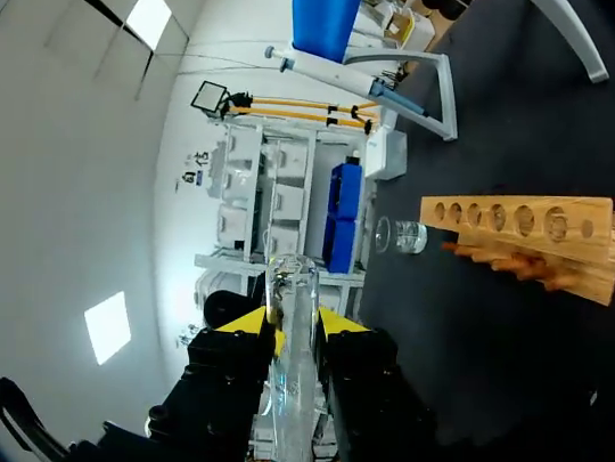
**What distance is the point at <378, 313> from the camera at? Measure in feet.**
1.9

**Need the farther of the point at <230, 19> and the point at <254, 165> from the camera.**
point at <230, 19>

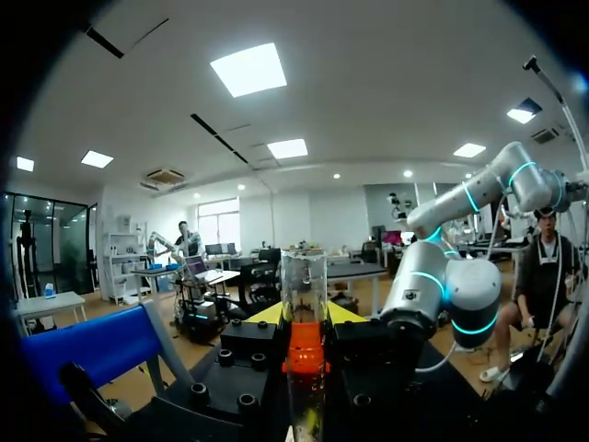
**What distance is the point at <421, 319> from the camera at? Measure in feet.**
0.7

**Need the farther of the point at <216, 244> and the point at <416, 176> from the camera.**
point at <216, 244>

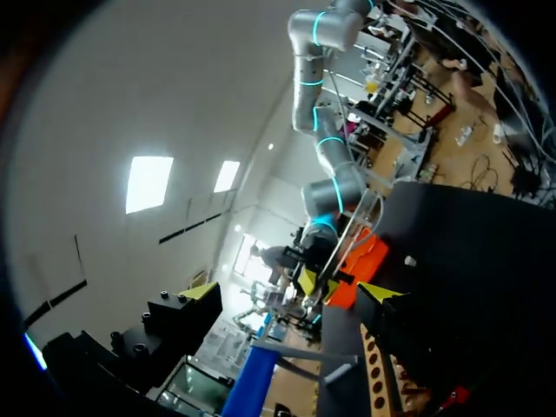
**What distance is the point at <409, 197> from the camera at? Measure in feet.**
1.7

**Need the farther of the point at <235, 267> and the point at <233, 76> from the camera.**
point at <235, 267>

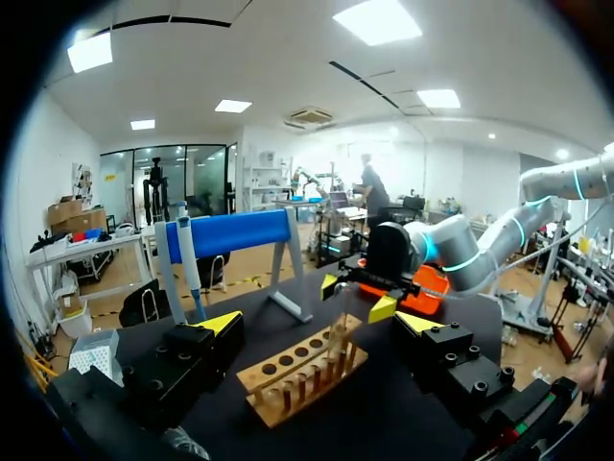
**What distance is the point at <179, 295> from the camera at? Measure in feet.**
5.8

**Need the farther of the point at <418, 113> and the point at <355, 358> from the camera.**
point at <418, 113>

